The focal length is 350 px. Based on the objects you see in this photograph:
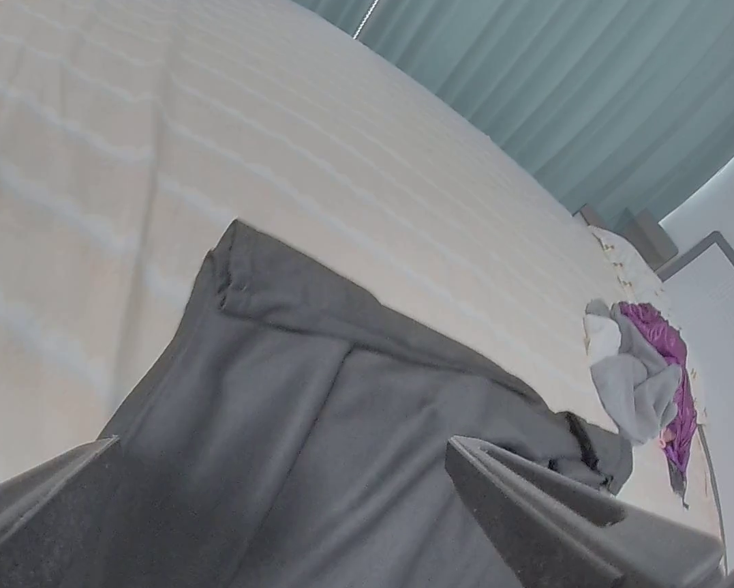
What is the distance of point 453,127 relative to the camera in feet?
2.986

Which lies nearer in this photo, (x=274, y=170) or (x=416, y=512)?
(x=416, y=512)

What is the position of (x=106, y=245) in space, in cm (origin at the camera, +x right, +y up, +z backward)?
(-15.6, 2.8, -17.4)

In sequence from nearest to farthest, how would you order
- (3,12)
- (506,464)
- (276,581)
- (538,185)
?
(506,464) → (276,581) → (3,12) → (538,185)

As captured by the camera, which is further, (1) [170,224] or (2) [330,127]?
(2) [330,127]

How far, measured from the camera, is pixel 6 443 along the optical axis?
97mm

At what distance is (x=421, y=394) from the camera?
0.270 m

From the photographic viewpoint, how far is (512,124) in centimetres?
140.6

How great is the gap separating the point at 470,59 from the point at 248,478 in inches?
61.64

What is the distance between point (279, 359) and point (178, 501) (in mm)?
97

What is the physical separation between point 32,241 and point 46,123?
0.406ft

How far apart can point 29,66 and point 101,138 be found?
0.466ft

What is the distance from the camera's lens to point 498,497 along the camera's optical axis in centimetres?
7.5

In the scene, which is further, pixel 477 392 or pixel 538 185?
pixel 538 185

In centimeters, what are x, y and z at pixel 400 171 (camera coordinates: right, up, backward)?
(5.1, 17.1, -49.0)

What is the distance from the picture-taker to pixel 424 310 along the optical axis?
339mm

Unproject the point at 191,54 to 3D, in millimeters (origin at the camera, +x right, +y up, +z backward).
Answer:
(-214, 314, -359)

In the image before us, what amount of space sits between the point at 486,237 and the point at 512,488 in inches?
20.28

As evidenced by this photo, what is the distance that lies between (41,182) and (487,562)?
0.411 meters

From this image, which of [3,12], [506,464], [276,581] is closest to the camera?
[506,464]

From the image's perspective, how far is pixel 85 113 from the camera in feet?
0.689

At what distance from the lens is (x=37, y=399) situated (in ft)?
0.380

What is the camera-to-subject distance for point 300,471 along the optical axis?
178mm
